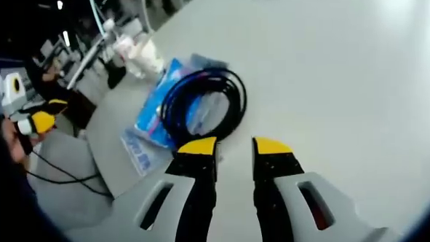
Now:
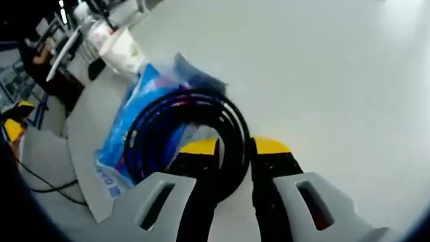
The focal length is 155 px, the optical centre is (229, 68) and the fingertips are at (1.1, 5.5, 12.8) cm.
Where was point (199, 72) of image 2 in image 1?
[210, 61]
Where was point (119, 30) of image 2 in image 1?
[142, 41]
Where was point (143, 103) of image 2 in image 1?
[171, 84]
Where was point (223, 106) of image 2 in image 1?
[227, 77]
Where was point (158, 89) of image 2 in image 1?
[181, 75]
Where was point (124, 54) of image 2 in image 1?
[150, 57]
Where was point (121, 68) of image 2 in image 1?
[146, 69]
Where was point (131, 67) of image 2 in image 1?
[155, 68]
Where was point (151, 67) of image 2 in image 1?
[176, 61]
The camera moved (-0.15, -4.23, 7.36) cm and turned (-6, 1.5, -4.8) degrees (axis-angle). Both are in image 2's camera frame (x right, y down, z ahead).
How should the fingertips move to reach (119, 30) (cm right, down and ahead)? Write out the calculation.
Same point in image 1: (142, 41)
Lens distortion: too large to triangulate
Estimated depth ≈ 21.8 cm
Right of the camera ≈ -19.6 cm
Down from the camera ≈ -6.7 cm
From the fingertips = (right, down, depth) − fingertips = (-19.6, -6.7, 21.8) − (1.1, 5.5, 12.8) = (-20.7, -12.2, 9.0) cm
Would closing now pinch that exact spot? no
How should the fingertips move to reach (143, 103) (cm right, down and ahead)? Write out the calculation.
Same point in image 1: (171, 84)
Lens distortion: too large to triangulate
Estimated depth ≈ 14.5 cm
Right of the camera ≈ -9.3 cm
Down from the camera ≈ 3.8 cm
From the fingertips = (right, down, depth) − fingertips = (-9.3, 3.8, 14.5) − (1.1, 5.5, 12.8) = (-10.4, -1.7, 1.7) cm
Would closing now pinch that exact spot? no
